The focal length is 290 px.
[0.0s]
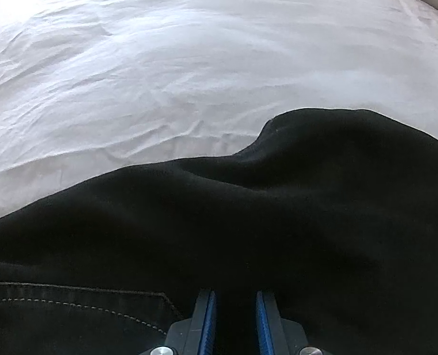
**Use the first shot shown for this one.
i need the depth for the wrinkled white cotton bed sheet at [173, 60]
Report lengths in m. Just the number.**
0.239

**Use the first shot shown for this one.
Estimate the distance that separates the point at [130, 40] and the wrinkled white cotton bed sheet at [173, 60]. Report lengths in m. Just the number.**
0.063

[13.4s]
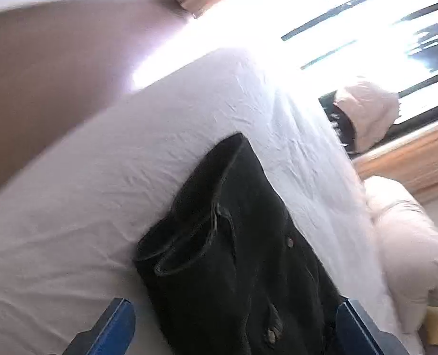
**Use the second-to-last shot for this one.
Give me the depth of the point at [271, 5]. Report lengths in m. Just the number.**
0.359

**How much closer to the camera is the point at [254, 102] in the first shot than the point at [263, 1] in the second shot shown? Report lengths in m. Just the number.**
2.064

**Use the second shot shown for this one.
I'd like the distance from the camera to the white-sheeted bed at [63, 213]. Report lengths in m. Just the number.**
0.150

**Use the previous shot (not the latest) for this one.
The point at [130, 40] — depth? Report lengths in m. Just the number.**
0.261

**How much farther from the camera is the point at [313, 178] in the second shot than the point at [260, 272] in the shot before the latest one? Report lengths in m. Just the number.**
0.534

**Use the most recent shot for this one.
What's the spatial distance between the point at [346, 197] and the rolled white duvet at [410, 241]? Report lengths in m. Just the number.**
0.500

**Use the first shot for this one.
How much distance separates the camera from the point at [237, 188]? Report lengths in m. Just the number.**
0.136

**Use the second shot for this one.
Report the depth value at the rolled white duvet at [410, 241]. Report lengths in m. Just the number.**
1.131

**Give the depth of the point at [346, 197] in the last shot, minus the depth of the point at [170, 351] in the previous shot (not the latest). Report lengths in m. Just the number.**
0.910

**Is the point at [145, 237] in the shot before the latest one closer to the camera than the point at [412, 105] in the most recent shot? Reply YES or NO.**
YES

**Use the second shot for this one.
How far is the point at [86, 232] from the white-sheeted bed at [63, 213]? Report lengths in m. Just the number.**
0.017

